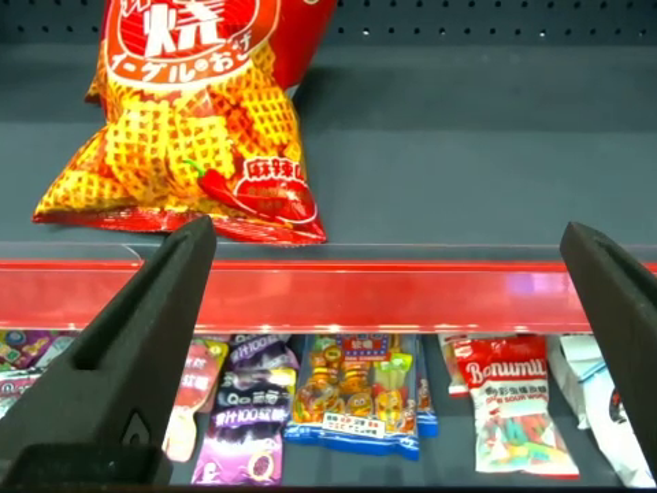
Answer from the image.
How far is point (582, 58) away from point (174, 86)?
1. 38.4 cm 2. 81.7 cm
1
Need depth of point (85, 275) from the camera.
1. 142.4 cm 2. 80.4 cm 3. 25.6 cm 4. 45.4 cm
3
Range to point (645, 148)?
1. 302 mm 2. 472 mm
1
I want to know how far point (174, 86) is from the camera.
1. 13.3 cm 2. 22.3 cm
2
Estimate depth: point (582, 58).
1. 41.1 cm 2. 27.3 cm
1
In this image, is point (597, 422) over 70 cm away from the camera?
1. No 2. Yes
1
